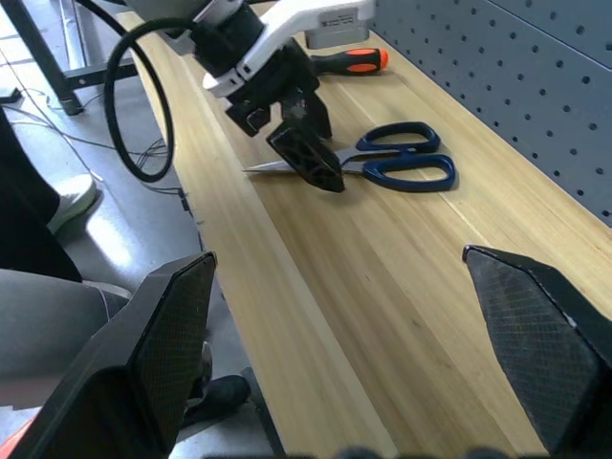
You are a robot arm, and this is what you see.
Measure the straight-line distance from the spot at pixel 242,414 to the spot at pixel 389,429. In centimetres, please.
71.1 cm
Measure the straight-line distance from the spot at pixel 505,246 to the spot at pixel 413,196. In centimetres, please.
7.7 cm
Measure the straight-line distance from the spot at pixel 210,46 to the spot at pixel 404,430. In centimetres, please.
25.2 cm
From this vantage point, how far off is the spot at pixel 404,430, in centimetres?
20.8 cm
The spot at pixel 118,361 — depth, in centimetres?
6.0 cm
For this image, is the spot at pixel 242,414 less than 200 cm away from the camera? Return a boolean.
true
